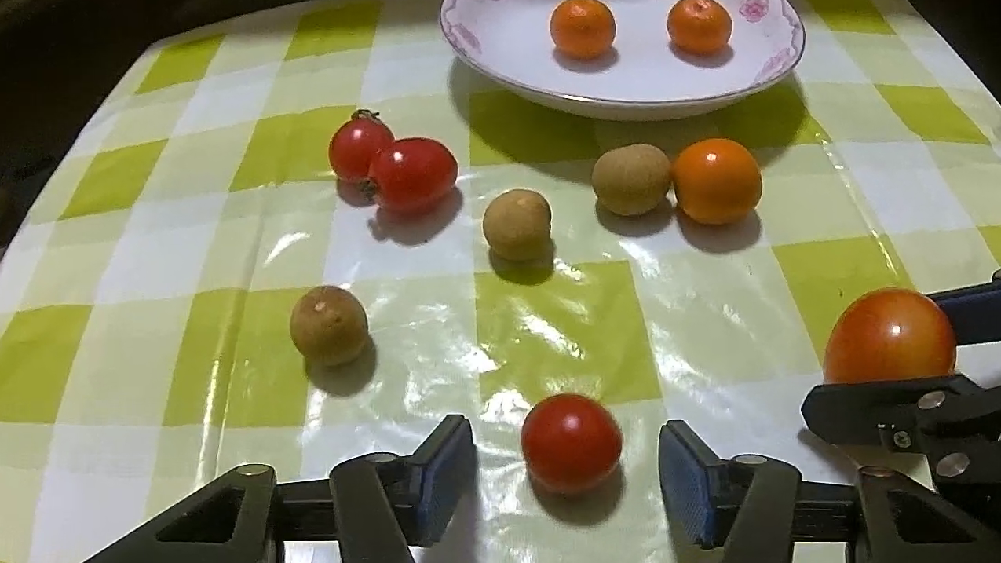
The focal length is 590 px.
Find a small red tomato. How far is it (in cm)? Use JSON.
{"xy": [569, 438], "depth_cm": 14.0}
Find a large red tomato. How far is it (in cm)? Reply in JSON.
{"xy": [892, 335], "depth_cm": 14.5}
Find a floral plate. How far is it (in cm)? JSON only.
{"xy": [495, 16], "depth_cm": 28.9}
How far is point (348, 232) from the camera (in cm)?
21.4
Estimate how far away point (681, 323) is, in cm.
19.4
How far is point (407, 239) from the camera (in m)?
0.21
